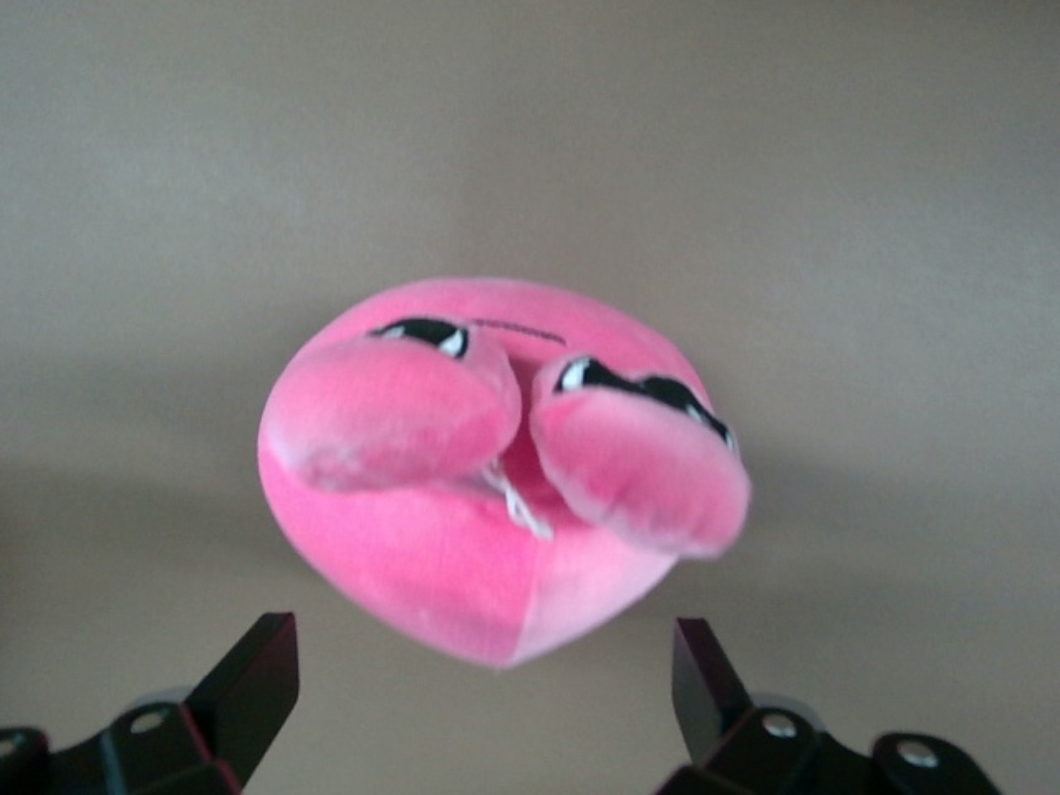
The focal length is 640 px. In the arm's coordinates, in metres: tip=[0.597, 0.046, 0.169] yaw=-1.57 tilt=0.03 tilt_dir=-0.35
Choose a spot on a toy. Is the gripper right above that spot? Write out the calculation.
Toy: pixel (497, 464)
Going straight down, the gripper lands at: (495, 599)
Gap right in the picture: about 0.002 m
Gap up in the picture: about 0.044 m
Picture right, in the arm's axes = (cos(yaw), sin(yaw)) = (cos(-1.57), sin(-1.57)) = (0.001, -1.000)
Picture up, in the arm's axes = (-sin(yaw), cos(yaw)) = (1.000, 0.001)
Move = gap right * picture right + gap up * picture up = 0.002 * (0.001, -1.000) + 0.044 * (1.000, 0.001) = (0.044, -0.002) m
Target = tip + move = (0.597, 0.046) + (0.044, -0.002) = (0.641, 0.044) m
Length of the move = sqrt(0.044^2 + (-0.002)^2) = 0.044 m
Lined up (within 0.02 m)? 0.044 >= 0.02, so no
